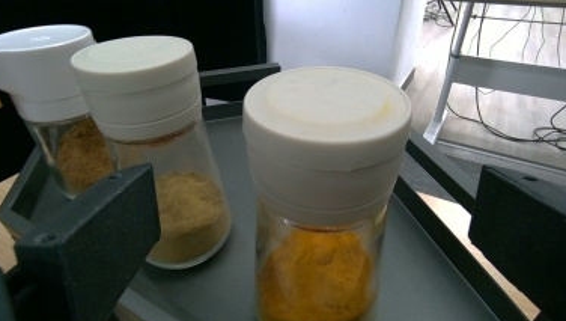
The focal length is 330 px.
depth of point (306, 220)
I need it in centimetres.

Approximately 10.5 centimetres.

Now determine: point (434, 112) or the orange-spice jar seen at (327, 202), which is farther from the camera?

Point (434, 112).

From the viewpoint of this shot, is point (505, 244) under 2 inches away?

No.

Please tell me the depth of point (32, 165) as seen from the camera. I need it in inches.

Approximately 10.2 inches.

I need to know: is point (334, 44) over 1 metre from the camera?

Yes.

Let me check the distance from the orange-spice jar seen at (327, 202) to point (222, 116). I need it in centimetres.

Approximately 27.5 centimetres.

